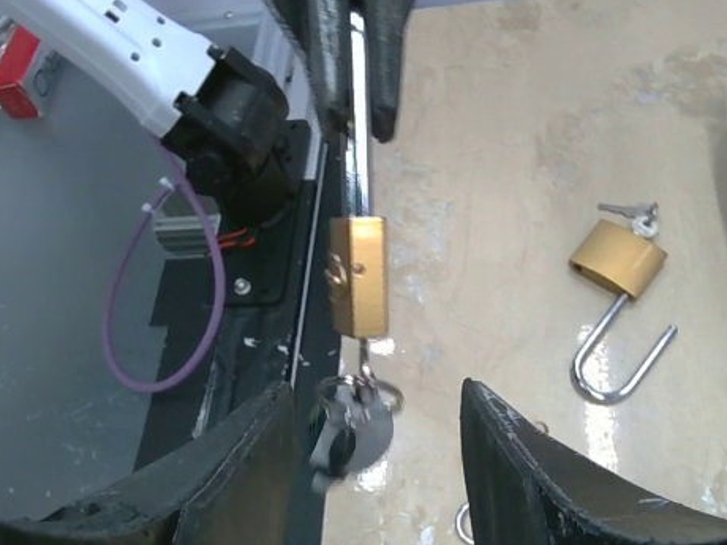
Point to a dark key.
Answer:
[350,419]

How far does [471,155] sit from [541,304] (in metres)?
0.159

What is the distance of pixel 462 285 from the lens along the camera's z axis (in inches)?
19.39

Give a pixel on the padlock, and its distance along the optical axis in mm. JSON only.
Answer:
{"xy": [356, 277], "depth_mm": 132}

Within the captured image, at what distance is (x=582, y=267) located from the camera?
466mm

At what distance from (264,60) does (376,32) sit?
22.80 inches

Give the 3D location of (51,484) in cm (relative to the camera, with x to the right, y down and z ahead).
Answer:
(-24.0, 16.3, 47.0)

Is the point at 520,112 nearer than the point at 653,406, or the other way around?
the point at 653,406

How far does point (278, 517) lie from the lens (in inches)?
4.87

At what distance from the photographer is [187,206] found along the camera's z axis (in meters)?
0.580

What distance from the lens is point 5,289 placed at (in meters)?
0.584

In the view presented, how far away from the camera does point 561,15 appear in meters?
0.625

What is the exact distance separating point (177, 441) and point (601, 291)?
13.37 inches

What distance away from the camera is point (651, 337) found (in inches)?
17.23

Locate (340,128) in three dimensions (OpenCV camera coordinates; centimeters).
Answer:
(-0.5, -3.1, 13.8)

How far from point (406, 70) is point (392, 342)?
0.296 m

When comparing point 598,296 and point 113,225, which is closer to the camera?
point 598,296

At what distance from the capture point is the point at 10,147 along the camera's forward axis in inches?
27.09
